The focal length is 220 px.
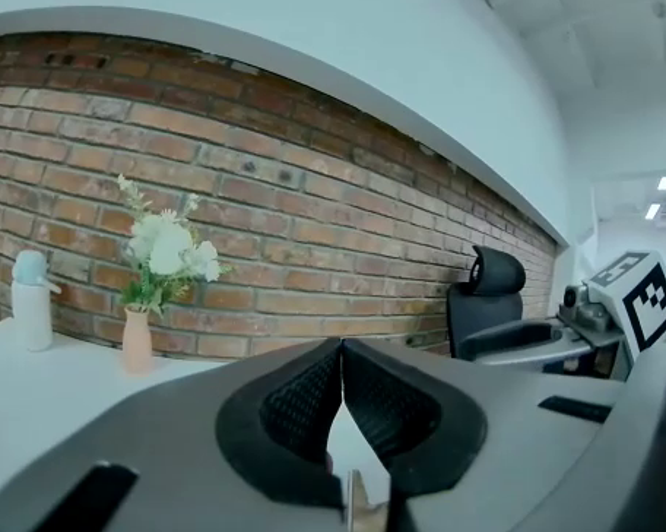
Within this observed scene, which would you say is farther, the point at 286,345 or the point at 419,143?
the point at 419,143

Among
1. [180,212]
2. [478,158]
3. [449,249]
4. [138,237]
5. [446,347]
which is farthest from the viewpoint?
[446,347]

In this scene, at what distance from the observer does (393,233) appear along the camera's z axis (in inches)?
24.77

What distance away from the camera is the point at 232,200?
435mm

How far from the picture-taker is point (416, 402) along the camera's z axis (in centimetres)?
6.0

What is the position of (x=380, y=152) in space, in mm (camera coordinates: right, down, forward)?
(138, -325, 573)

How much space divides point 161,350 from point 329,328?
400 millimetres

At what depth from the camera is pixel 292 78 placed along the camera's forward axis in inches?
15.35

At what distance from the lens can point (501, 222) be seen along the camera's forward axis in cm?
93.4

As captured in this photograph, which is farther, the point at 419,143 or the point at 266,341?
the point at 419,143

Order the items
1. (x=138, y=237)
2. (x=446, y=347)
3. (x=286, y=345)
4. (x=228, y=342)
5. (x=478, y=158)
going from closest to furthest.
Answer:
(x=138, y=237) < (x=228, y=342) < (x=286, y=345) < (x=478, y=158) < (x=446, y=347)

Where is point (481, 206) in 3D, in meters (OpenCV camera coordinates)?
(0.652, -0.243, 0.830)

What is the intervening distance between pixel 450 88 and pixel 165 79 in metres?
0.772

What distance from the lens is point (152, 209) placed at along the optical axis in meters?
0.365

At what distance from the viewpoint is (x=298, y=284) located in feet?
1.722

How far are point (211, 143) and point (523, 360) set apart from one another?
1.916 ft

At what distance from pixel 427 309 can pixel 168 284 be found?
73.5 centimetres

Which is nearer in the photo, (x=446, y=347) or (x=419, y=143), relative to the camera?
(x=419, y=143)

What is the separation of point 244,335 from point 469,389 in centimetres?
50.8

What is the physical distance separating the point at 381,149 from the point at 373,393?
25.12 inches

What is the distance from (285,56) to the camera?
1.057 ft

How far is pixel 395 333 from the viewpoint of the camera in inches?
26.90

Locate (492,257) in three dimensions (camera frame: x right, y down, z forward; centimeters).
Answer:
(54.6, -1.3, 65.7)
